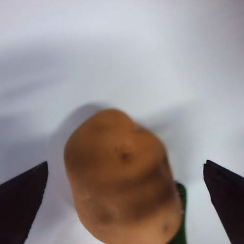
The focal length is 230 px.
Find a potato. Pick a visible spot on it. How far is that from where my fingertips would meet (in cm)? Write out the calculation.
Where the fingertips would meet: at (128, 177), depth ~ 12.3 cm
Potato: at (120, 178), depth ~ 13.1 cm
Ahead = object depth - fingertip depth = 13.1 - 12.3 = 0.8 cm
Right of the fingertips ~ -0.4 cm
Down from the fingertips ~ 0.2 cm
Total distance = sqrt(ahead**2 + right**2 + down**2) = sqrt(0.8**2 + (-0.4)**2 + 0.2**2) = 0.9 cm
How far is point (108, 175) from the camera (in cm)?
13.0
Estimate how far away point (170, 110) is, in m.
0.210
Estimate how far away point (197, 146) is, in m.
0.210
